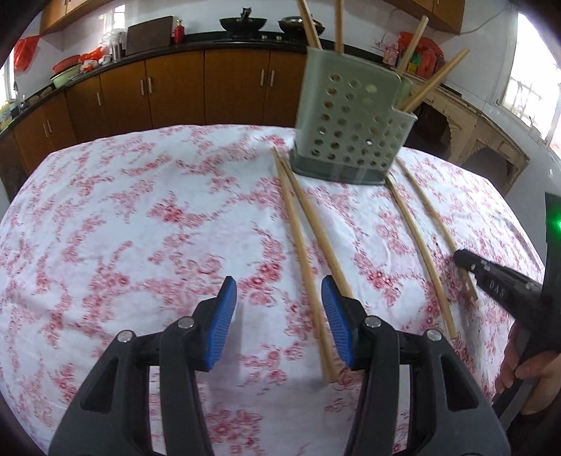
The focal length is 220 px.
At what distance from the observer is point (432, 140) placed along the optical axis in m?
1.023

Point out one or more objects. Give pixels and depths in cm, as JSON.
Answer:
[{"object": "grey-green perforated utensil holder", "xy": [351, 130], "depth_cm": 19.4}, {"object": "floral tablecloth", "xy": [140, 228], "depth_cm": 16.5}]

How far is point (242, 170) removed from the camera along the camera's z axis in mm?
234

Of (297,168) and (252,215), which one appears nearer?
(252,215)

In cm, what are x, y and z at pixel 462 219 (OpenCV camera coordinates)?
(28.5, -1.5, 24.7)

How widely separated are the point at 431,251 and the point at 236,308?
0.670 feet

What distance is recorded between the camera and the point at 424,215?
0.760ft

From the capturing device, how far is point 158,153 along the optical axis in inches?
9.57

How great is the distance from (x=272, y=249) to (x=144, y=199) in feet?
0.466

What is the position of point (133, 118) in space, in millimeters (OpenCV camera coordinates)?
(-976, -735, 1044)

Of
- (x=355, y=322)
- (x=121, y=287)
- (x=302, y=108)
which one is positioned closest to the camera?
(x=355, y=322)

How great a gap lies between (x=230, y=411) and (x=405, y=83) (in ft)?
1.151

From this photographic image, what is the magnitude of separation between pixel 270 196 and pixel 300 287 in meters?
0.098

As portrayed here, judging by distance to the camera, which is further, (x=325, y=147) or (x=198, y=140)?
(x=198, y=140)

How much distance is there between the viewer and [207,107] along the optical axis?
1123 mm

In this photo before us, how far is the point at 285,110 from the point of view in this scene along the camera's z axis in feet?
3.981

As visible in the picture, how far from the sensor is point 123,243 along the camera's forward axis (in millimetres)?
152

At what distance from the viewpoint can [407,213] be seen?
220mm
